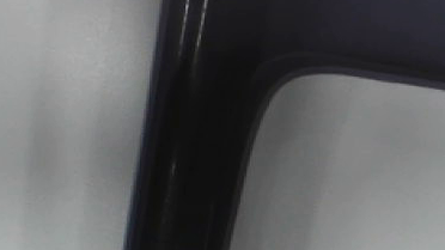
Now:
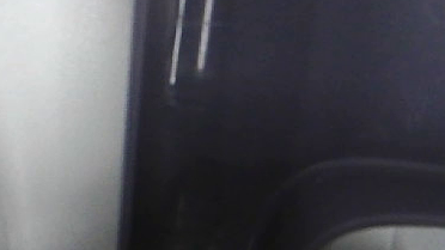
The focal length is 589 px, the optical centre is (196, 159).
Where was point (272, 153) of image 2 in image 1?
[251, 40]
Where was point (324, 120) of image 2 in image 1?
[287, 18]
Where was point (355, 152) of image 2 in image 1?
[307, 43]
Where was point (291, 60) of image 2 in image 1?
out of view
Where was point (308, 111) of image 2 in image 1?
[276, 11]
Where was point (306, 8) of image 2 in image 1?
out of view
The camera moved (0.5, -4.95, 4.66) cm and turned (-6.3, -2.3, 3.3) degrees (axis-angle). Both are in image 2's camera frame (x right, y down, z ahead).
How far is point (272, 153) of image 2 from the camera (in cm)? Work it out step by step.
Same point in image 1: (251, 40)
Lens distortion: small
Without the rotation = (251, 40) rotated by (6.3, 2.3, -3.3) degrees = (268, -34)
Shift in y = -34 − 153 = -187 px
Pixels from centre = -34 − 159 = -193 px
Depth = (focal length × move down − pixels from centre × move ahead) ÷ shift = (589 × (-4.95) − (-193) × 4.66) ÷ (-187) = (-2915.55 − (-899.38)) ÷ (-187) = -2016.17 ÷ (-187) = 10.8 cm
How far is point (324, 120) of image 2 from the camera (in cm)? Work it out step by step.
Same point in image 1: (287, 18)
Lens distortion: small
Without the rotation = (287, 18) rotated by (6.3, 2.3, -3.3) degrees = (304, -60)
Shift in y = -60 − 120 = -180 px
Pixels from centre = -60 − 159 = -219 px
Depth = (focal length × move down − pixels from centre × move ahead) ÷ shift = (589 × (-4.95) − (-219) × 4.66) ÷ (-180) = (-2915.55 − (-1020.54)) ÷ (-180) = -1895.01 ÷ (-180) = 10.5 cm
